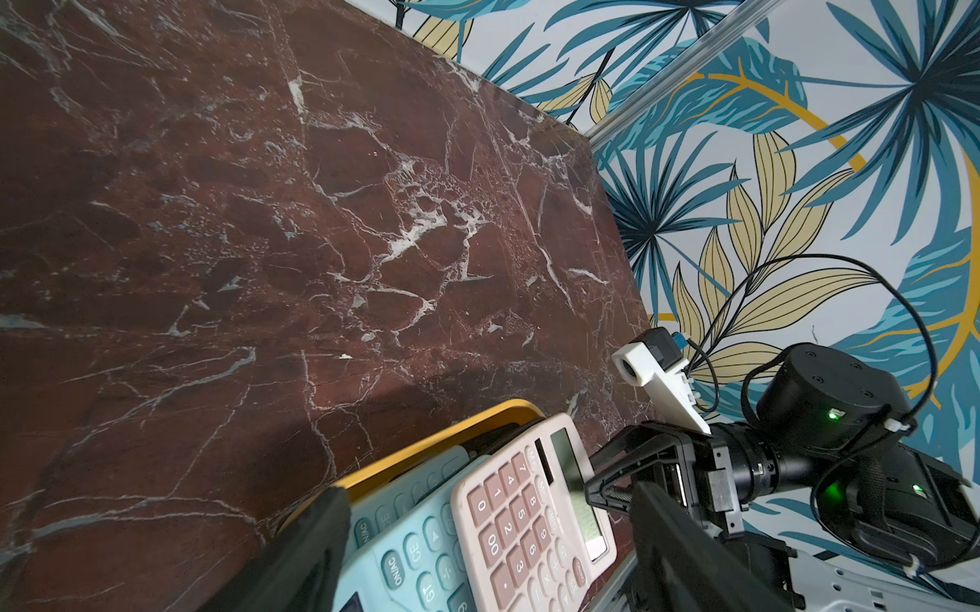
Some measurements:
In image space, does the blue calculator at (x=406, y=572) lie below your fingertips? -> yes
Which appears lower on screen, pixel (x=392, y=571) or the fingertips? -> pixel (x=392, y=571)
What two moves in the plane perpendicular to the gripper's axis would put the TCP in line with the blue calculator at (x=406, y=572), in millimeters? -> left: 46; down: 123
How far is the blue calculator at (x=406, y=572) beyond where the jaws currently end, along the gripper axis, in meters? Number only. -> 0.05
